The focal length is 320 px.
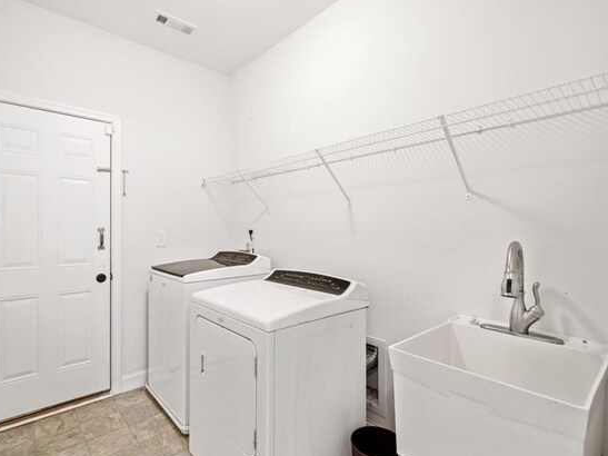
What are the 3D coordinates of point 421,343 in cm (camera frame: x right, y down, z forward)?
(51, 50, 142)

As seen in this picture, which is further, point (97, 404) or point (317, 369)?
point (97, 404)

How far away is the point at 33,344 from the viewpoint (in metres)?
2.14

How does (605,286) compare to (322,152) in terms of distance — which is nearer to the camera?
(605,286)

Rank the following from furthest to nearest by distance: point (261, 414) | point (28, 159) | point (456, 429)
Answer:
point (28, 159), point (261, 414), point (456, 429)

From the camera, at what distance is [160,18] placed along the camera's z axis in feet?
7.61

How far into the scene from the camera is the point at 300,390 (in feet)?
4.76

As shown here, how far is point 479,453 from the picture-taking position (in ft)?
3.37

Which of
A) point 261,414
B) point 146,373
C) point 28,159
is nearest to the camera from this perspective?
point 261,414

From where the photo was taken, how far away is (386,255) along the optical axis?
1.92 meters

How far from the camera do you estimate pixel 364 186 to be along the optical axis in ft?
6.68

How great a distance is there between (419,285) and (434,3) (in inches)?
59.0

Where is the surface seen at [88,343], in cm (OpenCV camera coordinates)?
(-166, 89, 237)

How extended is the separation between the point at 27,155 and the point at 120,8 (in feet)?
4.03

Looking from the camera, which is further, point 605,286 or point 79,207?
point 79,207

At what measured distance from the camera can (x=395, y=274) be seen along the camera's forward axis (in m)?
1.88

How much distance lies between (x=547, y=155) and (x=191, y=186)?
8.53ft

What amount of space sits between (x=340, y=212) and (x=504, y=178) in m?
0.95

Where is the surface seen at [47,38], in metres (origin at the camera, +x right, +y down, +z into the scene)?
(-1.85, -1.36, 2.19)

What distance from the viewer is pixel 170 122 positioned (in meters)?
2.82

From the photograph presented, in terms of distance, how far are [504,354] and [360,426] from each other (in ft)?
2.69

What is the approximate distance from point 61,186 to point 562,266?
2992 mm

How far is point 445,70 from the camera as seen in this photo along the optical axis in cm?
169
